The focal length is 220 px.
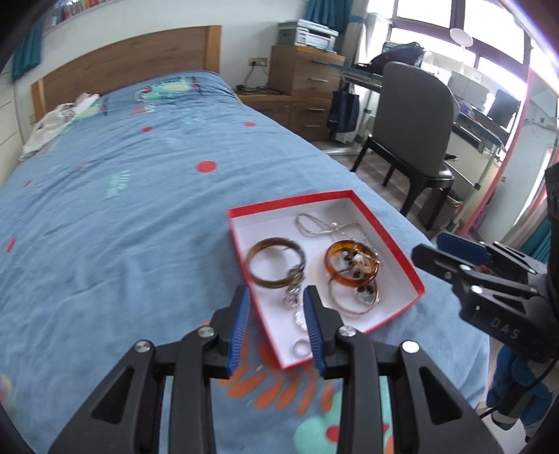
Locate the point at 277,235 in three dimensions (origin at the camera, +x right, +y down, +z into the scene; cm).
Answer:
(0.1, 0.0, 30.5)

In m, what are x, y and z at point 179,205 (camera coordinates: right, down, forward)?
(-0.160, -0.049, 0.325)

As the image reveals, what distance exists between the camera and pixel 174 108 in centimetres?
74.3

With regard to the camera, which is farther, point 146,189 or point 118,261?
point 146,189

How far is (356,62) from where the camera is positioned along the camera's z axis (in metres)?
1.287

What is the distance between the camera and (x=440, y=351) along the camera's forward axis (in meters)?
0.192

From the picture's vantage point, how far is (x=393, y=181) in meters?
1.492

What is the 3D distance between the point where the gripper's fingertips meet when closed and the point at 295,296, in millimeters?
124

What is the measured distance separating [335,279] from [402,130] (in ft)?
2.826

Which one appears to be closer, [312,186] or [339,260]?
[339,260]

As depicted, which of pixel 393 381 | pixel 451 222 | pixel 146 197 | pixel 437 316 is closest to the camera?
pixel 393 381

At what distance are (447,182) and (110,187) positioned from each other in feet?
4.399

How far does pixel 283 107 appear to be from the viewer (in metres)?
1.423

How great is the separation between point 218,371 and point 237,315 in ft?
0.095

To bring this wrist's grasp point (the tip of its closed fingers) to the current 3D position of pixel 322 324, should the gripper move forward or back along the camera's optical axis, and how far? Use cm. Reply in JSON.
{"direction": "back", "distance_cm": 4.8}

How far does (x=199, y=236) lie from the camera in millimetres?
290

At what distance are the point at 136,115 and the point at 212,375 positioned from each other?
1.026 meters

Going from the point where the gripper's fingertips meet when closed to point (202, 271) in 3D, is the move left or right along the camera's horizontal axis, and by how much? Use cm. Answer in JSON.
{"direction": "left", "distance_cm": 9.2}

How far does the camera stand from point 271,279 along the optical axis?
260 mm

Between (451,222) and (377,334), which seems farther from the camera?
(451,222)

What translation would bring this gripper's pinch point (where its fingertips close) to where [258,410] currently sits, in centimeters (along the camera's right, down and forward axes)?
(-1.8, 13.4, 2.5)

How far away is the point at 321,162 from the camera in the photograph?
48.0 cm

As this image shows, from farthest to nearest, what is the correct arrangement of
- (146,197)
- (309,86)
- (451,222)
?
(309,86)
(451,222)
(146,197)

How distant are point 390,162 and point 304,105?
3.214 feet

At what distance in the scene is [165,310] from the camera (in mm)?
209

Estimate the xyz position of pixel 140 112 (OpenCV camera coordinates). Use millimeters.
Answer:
(-620, -562, 715)

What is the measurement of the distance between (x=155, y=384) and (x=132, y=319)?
19.0 cm
